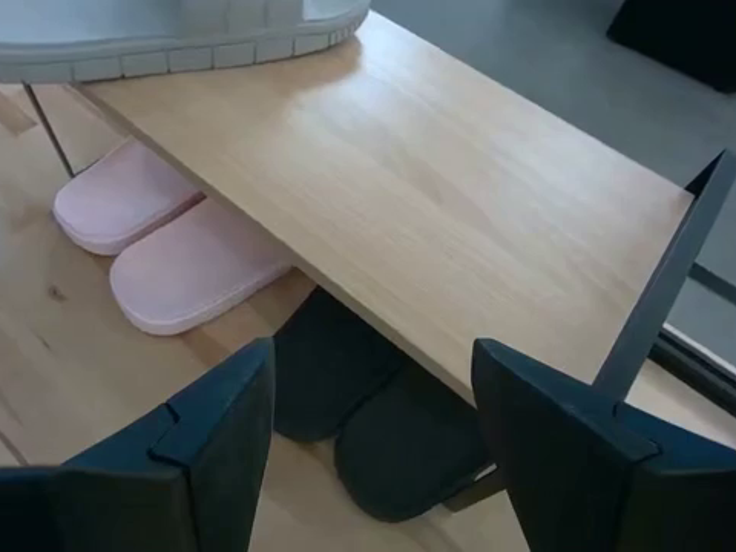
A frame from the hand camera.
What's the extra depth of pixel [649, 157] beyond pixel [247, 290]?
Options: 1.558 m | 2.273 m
1.558 m
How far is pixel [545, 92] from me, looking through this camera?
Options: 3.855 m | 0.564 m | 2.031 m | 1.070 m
2.031 m
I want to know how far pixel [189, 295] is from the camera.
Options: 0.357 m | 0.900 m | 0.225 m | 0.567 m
0.357 m
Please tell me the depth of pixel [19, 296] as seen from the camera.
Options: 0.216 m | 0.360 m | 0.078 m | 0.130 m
0.360 m
